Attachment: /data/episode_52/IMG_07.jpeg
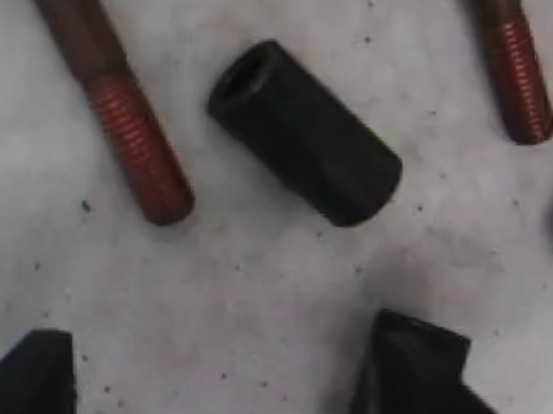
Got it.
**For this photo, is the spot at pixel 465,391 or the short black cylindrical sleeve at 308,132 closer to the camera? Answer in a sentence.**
The spot at pixel 465,391 is closer.

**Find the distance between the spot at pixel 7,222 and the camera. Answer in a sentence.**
It's 13.4 cm away.

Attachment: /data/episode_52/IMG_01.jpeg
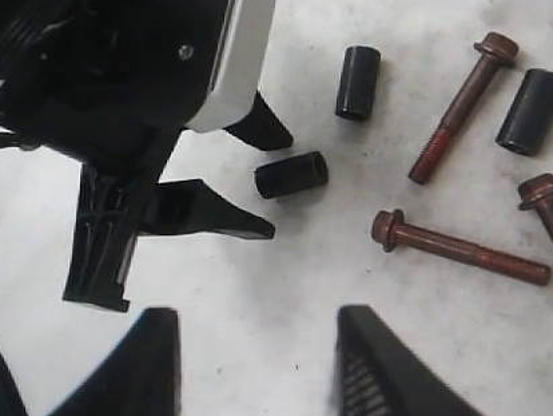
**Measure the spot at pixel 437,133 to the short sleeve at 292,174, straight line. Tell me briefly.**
approx 7.2 cm

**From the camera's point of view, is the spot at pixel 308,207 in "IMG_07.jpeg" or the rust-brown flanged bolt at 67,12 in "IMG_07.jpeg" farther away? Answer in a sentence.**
The spot at pixel 308,207 in "IMG_07.jpeg" is further.

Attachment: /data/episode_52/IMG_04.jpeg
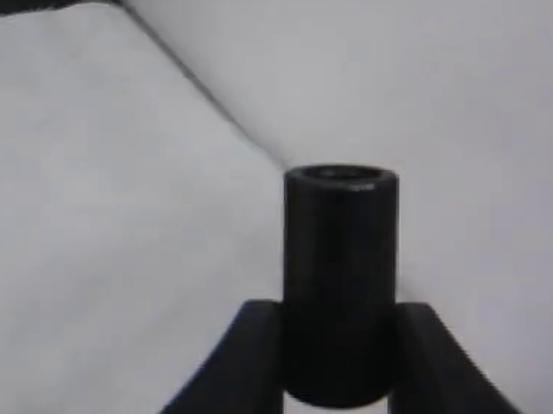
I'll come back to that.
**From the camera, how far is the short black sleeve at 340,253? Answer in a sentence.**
It's about 10.7 cm away.

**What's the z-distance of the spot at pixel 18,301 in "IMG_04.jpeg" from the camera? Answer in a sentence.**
It's 45.3 cm away.

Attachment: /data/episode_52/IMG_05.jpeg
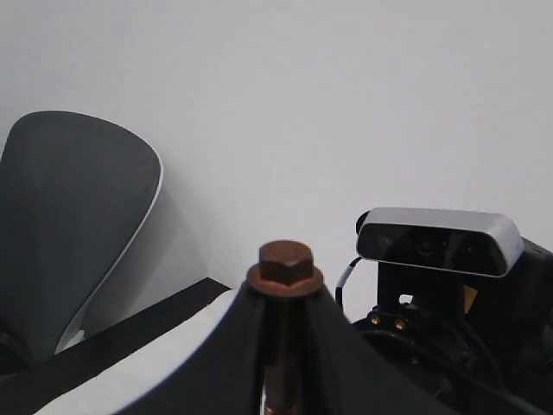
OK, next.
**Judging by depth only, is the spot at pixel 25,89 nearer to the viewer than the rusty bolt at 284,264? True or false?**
false

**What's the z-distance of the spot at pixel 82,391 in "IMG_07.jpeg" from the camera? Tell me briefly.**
Approximately 14.3 cm.

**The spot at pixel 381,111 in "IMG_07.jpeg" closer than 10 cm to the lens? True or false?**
false

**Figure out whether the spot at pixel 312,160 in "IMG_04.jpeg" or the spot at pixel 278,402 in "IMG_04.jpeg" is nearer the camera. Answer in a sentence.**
That's the spot at pixel 278,402 in "IMG_04.jpeg".

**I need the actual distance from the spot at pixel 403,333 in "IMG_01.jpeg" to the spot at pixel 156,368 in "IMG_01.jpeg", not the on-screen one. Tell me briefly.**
About 21.7 cm.

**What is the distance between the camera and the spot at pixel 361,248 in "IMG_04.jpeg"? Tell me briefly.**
About 10.7 cm.

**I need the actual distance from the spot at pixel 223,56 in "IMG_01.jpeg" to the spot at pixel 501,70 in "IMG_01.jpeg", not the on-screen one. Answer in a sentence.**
It's about 15.8 cm.

